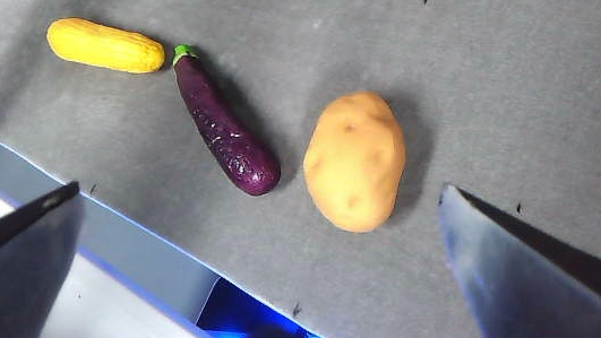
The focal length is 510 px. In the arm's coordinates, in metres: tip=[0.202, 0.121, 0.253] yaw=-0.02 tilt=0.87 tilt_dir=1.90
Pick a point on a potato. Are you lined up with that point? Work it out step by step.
Potato: pixel (353, 163)
Spot straight below the gripper: (395, 278)
Offset right in the picture ≈ -0.010 m
Offset up in the picture ≈ 0.063 m
Picture right, in the arm's axes = (cos(yaw), sin(yaw)) = (cos(-0.02), sin(-0.02)) = (1.000, -0.020)
Picture up, in the arm's axes = (-sin(yaw), cos(yaw)) = (0.020, 1.000)
Move = offset right × picture right + offset up × picture up = -0.010 × (1.000, -0.020) + 0.063 × (0.020, 1.000) = (-0.009, 0.063) m
Target = tip + move = (0.202, 0.121) + (-0.009, 0.063) = (0.193, 0.184) m
Length of the move = √((-0.009)² + 0.063²) = 0.064 m
Lined up (within 0.02 m)? 0.064 ≥ 0.02, so no
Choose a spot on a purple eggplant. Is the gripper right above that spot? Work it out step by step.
Purple eggplant: pixel (248, 163)
Spot straight below the gripper: (395, 278)
Offset right in the picture ≈ -0.093 m
Offset up in the picture ≈ 0.078 m
Picture right, in the arm's axes = (cos(yaw), sin(yaw)) = (cos(-0.02), sin(-0.02)) = (1.000, -0.020)
Picture up, in the arm's axes = (-sin(yaw), cos(yaw)) = (0.020, 1.000)
Move = offset right × picture right + offset up × picture up = -0.093 × (1.000, -0.020) + 0.078 × (0.020, 1.000) = (-0.091, 0.080) m
Target = tip + move = (0.202, 0.121) + (-0.091, 0.080) = (0.111, 0.201) m
Length of the move = √((-0.091)² + 0.080²) = 0.121 m
Lined up (within 0.02 m)? 0.121 ≥ 0.02, so no
